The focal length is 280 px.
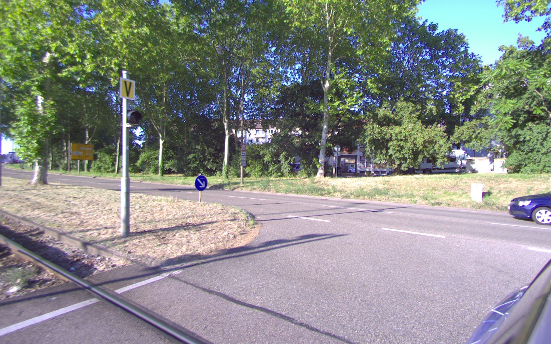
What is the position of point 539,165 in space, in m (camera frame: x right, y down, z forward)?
(18.82, -0.19, 19.99)

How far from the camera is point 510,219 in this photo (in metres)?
9.99

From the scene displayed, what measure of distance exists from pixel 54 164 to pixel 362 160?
211 ft

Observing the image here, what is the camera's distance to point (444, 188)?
16.3 m

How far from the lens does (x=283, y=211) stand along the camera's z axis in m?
9.94

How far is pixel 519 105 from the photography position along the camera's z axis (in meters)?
19.7

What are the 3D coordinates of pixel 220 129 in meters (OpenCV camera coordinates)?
(-7.20, -5.27, 39.74)

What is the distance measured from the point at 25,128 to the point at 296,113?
23.6 m

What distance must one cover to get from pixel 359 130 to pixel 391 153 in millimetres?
3306

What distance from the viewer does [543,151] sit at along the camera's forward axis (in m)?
19.8

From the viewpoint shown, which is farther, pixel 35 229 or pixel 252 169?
pixel 252 169

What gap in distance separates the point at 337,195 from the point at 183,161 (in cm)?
2745

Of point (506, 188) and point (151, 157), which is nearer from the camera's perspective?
point (506, 188)

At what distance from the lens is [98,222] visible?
7.15m

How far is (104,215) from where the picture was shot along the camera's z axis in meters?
7.91

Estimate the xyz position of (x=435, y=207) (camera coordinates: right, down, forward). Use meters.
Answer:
(7.33, 1.68, 12.73)

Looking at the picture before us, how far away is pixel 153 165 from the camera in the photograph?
43.0 m

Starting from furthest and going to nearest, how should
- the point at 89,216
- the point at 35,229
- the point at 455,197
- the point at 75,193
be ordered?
the point at 455,197 > the point at 75,193 > the point at 89,216 > the point at 35,229

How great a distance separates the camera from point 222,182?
23361 millimetres

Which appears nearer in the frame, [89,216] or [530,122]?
[89,216]

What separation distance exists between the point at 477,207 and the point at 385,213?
5.59 meters

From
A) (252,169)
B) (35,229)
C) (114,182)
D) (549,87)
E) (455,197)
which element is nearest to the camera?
(35,229)

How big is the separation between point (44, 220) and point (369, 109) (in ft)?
72.0
